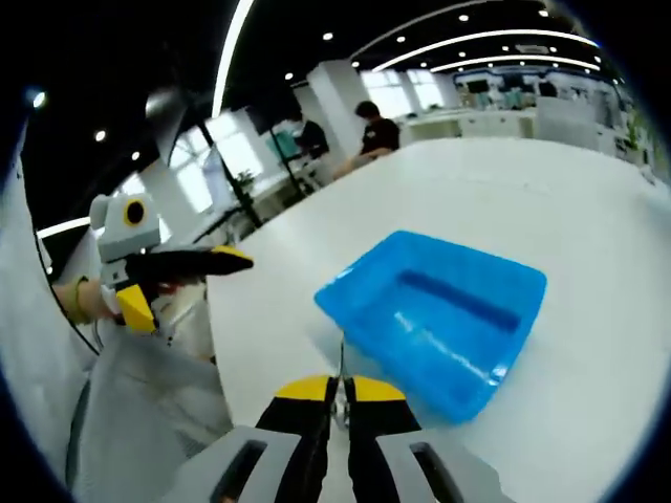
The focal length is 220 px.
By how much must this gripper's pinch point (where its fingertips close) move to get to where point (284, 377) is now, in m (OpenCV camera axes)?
(-0.061, 0.054, 0.083)

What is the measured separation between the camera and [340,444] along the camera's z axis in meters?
0.133

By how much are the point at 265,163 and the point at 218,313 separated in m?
3.908

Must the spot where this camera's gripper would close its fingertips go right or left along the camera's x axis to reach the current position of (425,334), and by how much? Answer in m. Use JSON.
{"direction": "right", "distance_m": 0.074}

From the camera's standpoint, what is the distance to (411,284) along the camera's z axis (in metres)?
0.238

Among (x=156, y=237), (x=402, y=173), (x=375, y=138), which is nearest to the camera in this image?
(x=156, y=237)

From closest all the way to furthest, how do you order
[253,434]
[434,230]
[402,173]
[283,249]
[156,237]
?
1. [253,434]
2. [156,237]
3. [434,230]
4. [283,249]
5. [402,173]

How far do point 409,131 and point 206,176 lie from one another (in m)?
2.738

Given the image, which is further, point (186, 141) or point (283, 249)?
point (186, 141)

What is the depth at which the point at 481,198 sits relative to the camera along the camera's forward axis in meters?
0.329

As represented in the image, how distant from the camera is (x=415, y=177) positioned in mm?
535

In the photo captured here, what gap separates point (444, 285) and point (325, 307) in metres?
0.123

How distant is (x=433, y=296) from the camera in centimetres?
21.2

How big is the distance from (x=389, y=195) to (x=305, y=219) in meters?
0.236

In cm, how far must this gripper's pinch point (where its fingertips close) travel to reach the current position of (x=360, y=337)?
3.3

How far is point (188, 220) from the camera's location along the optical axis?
3178 millimetres

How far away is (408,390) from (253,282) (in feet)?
1.167

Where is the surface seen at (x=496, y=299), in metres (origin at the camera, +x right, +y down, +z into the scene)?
(0.138, 0.028, 0.157)

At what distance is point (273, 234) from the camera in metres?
0.609

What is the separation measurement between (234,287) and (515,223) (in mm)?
529

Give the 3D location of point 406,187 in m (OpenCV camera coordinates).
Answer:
(0.166, -0.197, 0.499)

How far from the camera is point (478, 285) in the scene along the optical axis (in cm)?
17.1

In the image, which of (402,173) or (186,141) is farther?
(186,141)

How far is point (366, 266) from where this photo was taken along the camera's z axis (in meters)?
0.226

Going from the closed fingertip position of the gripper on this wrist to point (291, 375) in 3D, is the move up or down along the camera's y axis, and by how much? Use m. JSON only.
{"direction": "down", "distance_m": 0.051}

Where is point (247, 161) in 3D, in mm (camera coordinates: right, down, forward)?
(-1613, -1890, 3404)

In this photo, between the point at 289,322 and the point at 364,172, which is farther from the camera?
the point at 364,172
